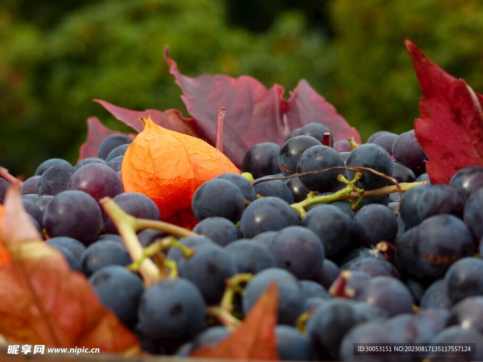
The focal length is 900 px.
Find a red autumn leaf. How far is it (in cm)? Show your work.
Location: (253, 109)
Edges: (181, 98), (358, 134)
Size in the image = √((358 - 181)² + (134 - 98)²) = 181 px
Actual size ≈ 7.3 cm
Depth = focal length × actual size / size in the image = 900 × 7.3 / 181 = 36.3 cm
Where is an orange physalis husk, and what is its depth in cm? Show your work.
Location: (171, 169)
Edges: (125, 152), (221, 190)
Size in the image = √((221 - 125)² + (190 - 152)²) = 103 px
Actual size ≈ 3.2 cm
Depth = focal length × actual size / size in the image = 900 × 3.2 / 103 = 28.0 cm
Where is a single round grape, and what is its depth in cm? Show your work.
Location: (171, 312)
Edges: (145, 337), (196, 287)
Size in the image = √((196 - 145)² + (337 - 287)²) = 71 px
Actual size ≈ 1.6 cm
Depth = focal length × actual size / size in the image = 900 × 1.6 / 71 = 20.3 cm
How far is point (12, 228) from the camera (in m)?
0.189
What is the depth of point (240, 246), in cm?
21.7
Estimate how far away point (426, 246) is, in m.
0.221
